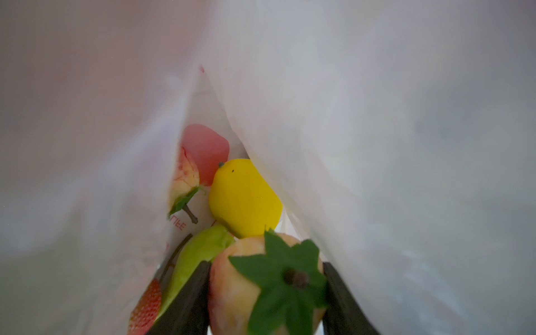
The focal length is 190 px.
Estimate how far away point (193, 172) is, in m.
0.140
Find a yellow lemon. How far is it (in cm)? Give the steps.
Pixel: (246, 206)
Edge pixels: (217, 220), (266, 183)
Size in pixels = √((266 - 217)² + (220 - 183)²) = 61 px
Real size ≈ 5.5 cm
Distance = focal length × real size / size in pixels = 190 × 5.5 / 61 = 17.1 cm
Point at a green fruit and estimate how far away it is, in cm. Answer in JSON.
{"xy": [205, 246], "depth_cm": 15.0}
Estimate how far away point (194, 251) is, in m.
0.149
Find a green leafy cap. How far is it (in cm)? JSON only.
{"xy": [283, 271], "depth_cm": 7.3}
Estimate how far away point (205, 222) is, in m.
0.189
